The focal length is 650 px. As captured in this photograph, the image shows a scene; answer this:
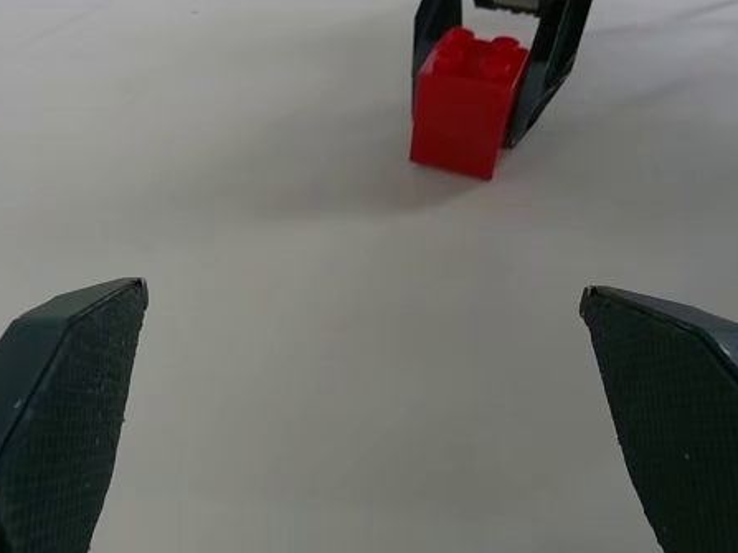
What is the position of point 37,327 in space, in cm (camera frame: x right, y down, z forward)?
(-3.8, 0.6, 7.2)

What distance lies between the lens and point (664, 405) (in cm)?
8.3

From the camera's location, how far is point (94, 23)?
389 mm

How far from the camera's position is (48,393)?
6.4 cm

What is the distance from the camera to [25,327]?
7.2 cm

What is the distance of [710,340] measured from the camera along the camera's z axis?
0.077 m

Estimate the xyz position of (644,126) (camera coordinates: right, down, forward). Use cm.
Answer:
(10.5, -5.7, 25.4)

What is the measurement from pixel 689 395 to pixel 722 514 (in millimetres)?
13

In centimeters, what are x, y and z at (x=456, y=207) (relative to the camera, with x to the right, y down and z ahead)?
(3.0, -2.4, 23.1)

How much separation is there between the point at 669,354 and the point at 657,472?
1.5cm

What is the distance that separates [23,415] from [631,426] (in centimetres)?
7.5

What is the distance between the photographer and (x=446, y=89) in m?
0.228

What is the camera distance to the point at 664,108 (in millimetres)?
261

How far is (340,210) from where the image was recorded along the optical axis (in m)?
0.234

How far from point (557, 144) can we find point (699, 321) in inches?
7.07

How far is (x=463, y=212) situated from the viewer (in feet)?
0.749

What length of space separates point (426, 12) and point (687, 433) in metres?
0.214
